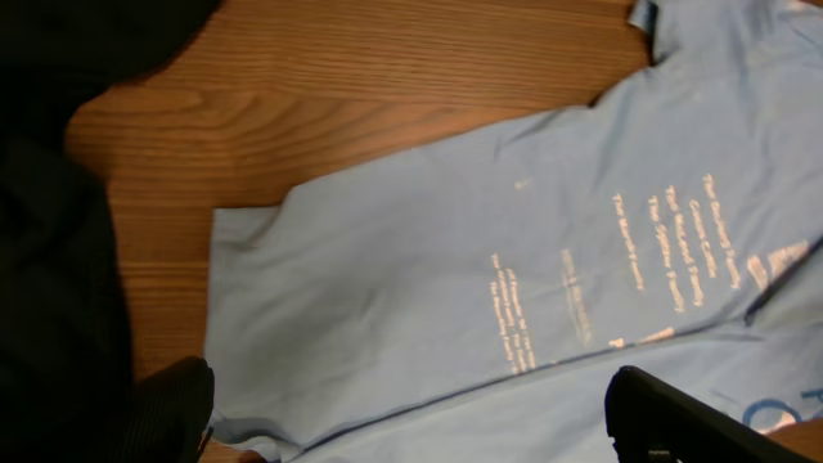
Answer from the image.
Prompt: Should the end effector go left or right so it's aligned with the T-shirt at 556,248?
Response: right

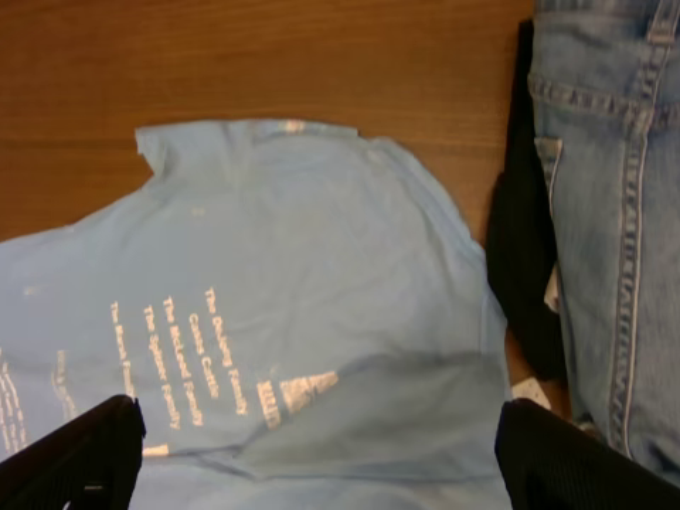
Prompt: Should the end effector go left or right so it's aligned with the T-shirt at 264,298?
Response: left

